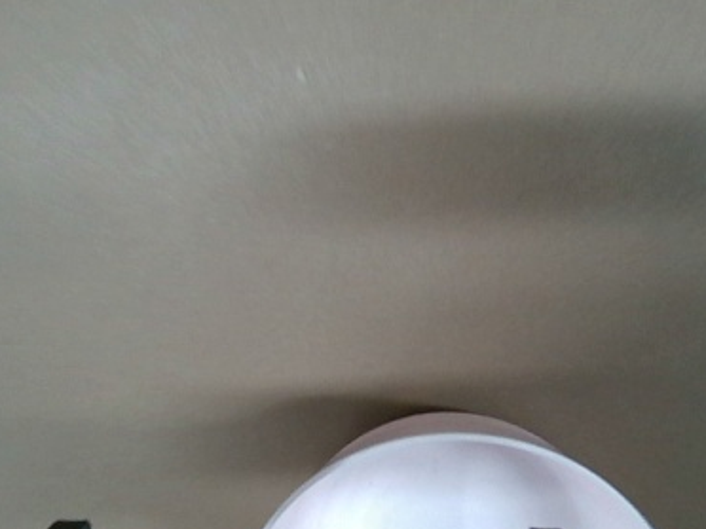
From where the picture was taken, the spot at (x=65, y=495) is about 24.3 centimetres away.
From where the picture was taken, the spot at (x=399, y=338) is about 22.7 centimetres away.
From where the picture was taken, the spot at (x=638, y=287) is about 22.0 centimetres away.
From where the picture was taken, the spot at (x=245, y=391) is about 23.3 centimetres away.
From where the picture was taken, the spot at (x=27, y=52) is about 22.1 centimetres away.
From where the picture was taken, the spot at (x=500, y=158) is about 21.7 centimetres away.
